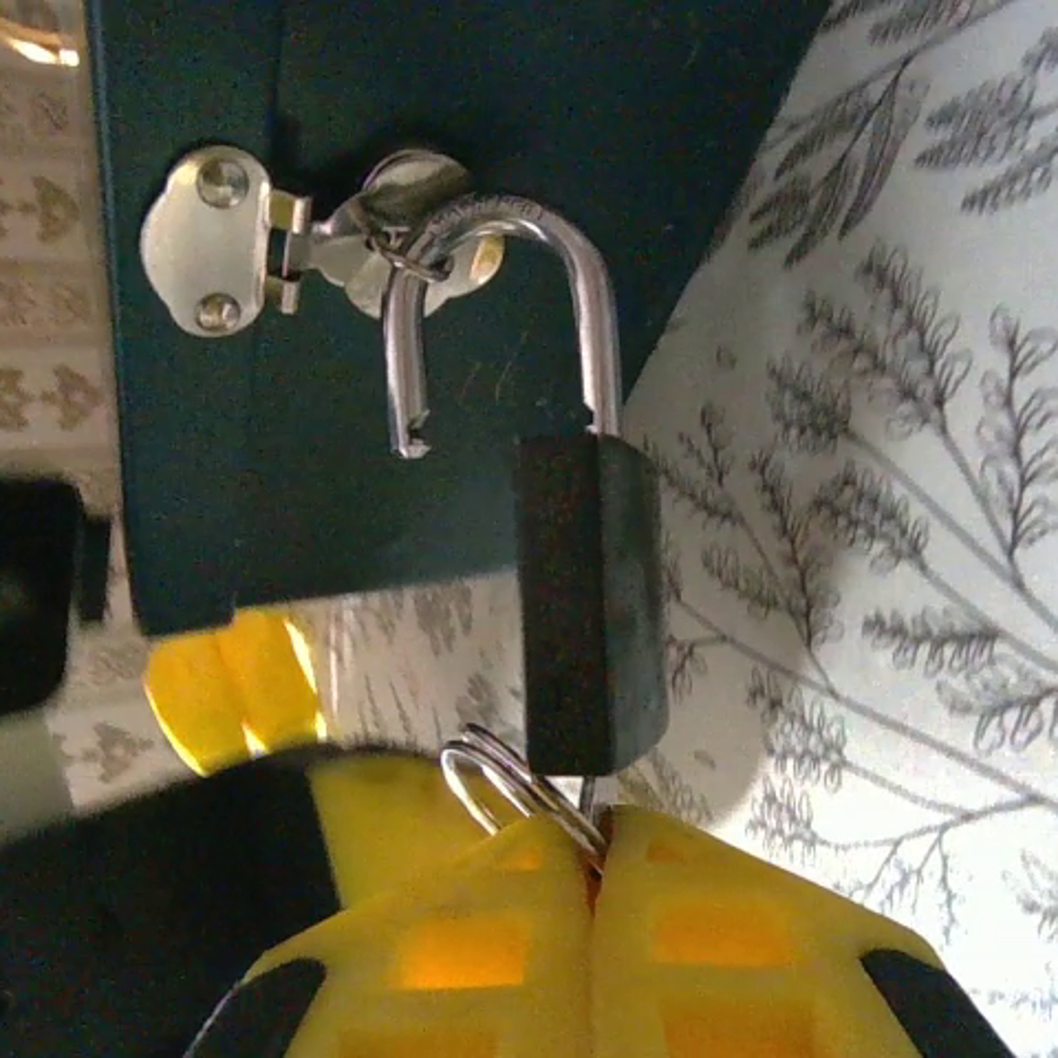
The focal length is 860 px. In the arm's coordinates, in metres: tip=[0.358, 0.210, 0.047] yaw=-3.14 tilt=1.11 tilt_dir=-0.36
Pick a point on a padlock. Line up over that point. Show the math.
Padlock: pixel (585, 486)
Where the gripper would land: (830, 789)
Offset right in the image ~ 0.014 m (as if seen from straight overhead; perspective puts the point's pixel left of the landing spot)
Offset up in the image ~ 0.042 m
Image right, in the arm's axes = (cos(yaw), sin(yaw)) = (cos(-3.14), sin(-3.14)) = (-1.000, -0.002)
Image up, in the arm's axes = (-sin(yaw), cos(yaw)) = (0.002, -1.000)
Move = offset right * image right + offset up * image up = 0.014 * (-1.000, -0.002) + 0.042 * (0.002, -1.000) = (-0.014, -0.042) m
Target = tip + move = (0.358, 0.210) + (-0.014, -0.042) = (0.344, 0.168) m
Length of the move = sqrt((-0.014)**2 + (-0.042)**2) = 0.044 m
Lined up to begin with (within 0.02 m)? 0.044 >= 0.02, so no
